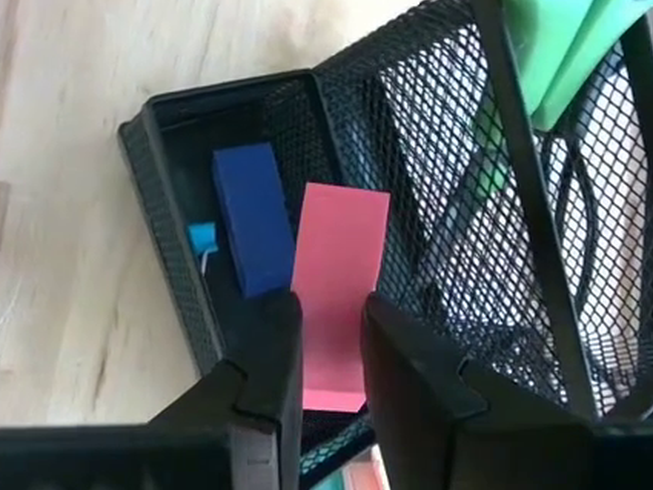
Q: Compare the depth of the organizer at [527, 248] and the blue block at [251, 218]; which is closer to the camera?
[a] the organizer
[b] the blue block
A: [a] the organizer
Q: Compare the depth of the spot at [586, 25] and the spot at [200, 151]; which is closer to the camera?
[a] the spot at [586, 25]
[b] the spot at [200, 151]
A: [a] the spot at [586, 25]
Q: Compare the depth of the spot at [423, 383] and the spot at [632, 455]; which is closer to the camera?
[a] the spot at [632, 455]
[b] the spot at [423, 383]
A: [a] the spot at [632, 455]
